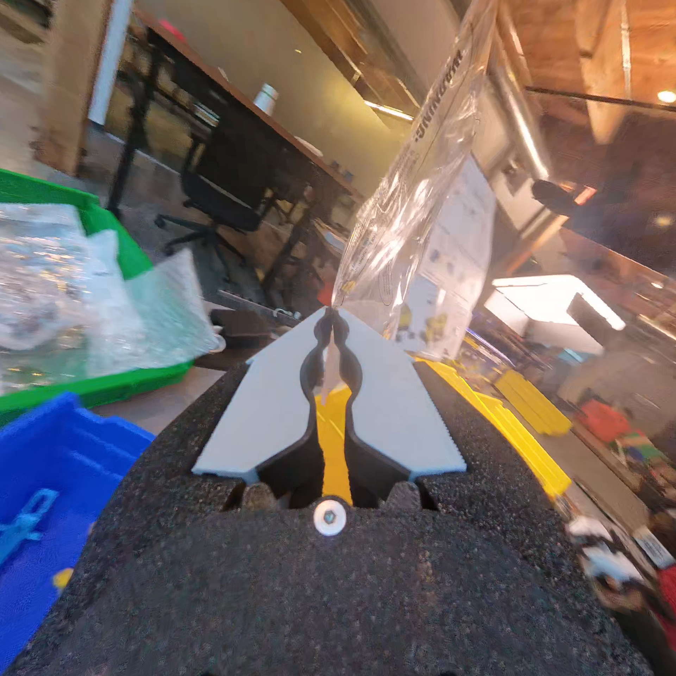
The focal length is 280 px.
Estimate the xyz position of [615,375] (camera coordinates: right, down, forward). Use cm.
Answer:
(428.3, 58.5, 438.1)

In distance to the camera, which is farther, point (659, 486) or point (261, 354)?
point (659, 486)

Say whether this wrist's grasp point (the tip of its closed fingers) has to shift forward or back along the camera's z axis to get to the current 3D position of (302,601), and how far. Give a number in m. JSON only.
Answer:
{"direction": "back", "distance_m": 0.110}

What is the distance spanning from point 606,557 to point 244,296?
2.067 m

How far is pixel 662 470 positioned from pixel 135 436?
5085 mm

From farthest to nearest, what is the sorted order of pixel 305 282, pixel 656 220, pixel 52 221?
pixel 656 220 > pixel 305 282 > pixel 52 221

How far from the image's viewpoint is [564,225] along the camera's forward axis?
397.7 cm

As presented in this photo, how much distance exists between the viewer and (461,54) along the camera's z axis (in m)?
0.124

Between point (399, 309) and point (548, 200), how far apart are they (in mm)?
2737

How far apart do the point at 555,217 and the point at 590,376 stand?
8.203 feet

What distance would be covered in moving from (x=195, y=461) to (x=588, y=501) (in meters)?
1.276

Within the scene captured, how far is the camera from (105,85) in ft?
7.893

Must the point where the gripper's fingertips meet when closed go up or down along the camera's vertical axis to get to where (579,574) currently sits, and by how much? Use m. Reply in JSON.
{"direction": "down", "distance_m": 0.055}

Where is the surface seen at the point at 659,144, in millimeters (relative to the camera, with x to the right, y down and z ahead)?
(3358, -2026, 2965)

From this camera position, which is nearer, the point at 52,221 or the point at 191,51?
the point at 52,221

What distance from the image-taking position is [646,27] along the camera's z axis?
7.848 feet

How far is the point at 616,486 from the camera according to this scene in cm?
133.1

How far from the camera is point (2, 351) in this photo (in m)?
0.259

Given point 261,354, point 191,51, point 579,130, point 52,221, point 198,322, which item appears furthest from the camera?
point 579,130

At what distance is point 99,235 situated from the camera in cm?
38.0

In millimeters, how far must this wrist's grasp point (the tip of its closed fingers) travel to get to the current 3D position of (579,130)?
5480

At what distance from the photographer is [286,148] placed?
5.026ft

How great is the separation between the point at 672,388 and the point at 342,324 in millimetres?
6208

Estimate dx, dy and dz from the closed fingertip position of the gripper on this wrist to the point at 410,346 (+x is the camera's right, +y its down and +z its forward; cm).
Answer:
(13.5, 3.1, 37.8)

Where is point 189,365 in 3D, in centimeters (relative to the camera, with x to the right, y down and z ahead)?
(-18.2, 3.3, 34.6)

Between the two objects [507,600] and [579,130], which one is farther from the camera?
[579,130]

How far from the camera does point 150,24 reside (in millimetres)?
1039
